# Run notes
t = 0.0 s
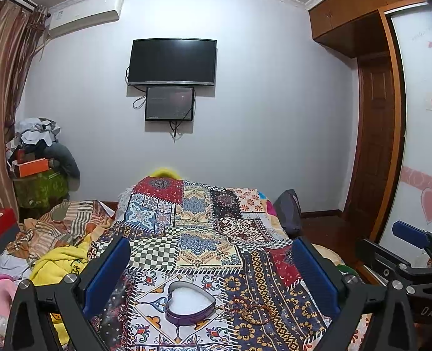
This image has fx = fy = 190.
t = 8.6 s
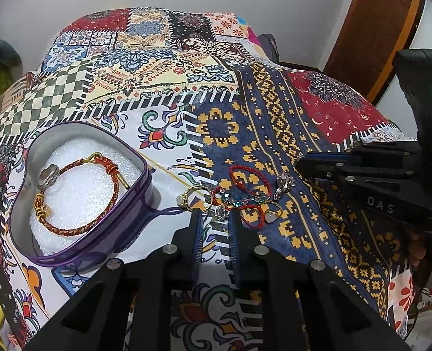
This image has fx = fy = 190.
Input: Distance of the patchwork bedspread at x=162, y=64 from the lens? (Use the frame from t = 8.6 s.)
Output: About 0.18 meters from the camera.
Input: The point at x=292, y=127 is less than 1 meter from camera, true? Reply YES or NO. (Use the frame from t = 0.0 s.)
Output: NO
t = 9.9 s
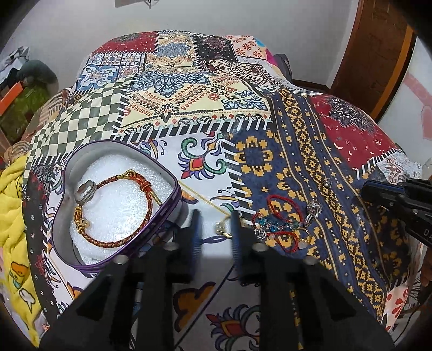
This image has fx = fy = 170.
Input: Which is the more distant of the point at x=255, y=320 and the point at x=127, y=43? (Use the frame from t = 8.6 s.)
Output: My answer is the point at x=127, y=43.
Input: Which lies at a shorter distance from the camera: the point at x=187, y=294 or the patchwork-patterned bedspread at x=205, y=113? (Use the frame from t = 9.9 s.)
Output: Pretty sure it's the point at x=187, y=294.
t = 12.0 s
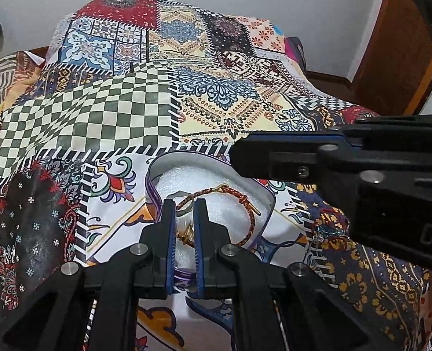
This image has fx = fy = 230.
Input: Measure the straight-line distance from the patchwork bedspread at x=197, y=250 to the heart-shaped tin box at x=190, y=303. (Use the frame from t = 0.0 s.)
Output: That's roughly 0.18 meters.
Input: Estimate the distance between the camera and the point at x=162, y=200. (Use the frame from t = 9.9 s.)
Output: I'd say 0.10 meters.
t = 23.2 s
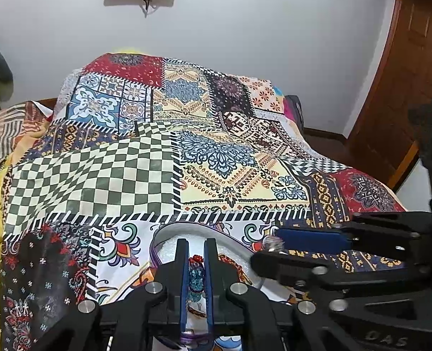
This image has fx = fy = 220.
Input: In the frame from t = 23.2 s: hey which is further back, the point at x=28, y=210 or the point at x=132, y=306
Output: That's the point at x=28, y=210.
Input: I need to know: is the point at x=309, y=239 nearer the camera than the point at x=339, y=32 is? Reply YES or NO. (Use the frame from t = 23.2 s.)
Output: YES
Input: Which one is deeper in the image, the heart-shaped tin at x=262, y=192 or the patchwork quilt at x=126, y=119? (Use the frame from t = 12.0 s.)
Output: The patchwork quilt is the more distant one.
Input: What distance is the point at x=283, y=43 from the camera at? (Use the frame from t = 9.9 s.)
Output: It's roughly 1.09 meters from the lens.
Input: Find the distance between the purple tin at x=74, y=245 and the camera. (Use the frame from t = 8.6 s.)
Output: Close to 0.07 meters.
